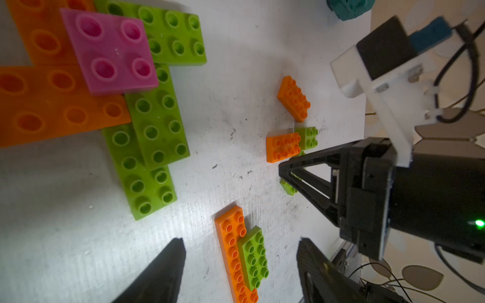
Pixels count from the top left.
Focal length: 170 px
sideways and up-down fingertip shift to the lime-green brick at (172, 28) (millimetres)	46 to the left, 105 up
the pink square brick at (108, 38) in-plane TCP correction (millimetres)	61 to the left, 96 up
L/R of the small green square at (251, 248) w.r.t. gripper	right
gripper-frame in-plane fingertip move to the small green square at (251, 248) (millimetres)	12 to the right, 89 down
